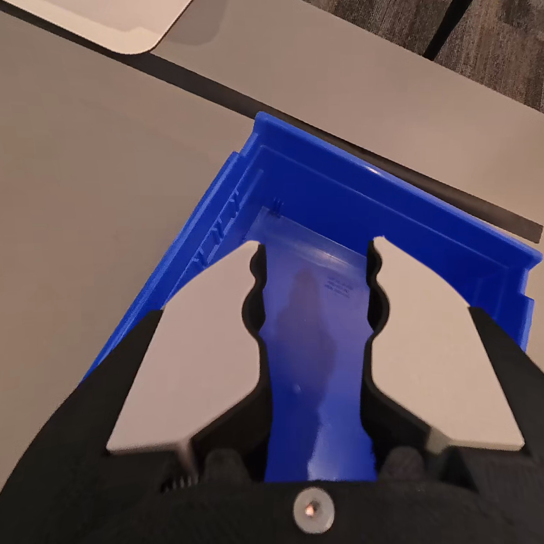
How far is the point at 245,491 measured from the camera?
0.178 feet

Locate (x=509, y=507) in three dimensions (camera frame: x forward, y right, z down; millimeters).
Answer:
(50, 36, 36)

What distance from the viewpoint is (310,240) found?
31.3 centimetres

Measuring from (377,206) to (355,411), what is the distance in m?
0.16

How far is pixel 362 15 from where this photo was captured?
1388 millimetres

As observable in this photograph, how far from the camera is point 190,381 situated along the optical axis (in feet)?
0.26

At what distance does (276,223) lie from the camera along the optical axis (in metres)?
0.32

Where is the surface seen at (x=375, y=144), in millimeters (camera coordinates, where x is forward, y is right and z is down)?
(352, 110, -132)

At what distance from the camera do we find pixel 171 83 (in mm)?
351

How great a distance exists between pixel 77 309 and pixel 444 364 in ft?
0.92

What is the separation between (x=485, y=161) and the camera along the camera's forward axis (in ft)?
1.17

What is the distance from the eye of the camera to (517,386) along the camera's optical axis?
6.7 centimetres

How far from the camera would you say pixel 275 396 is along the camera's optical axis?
0.28m

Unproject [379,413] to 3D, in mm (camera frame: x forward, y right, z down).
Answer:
(69, 22, 28)
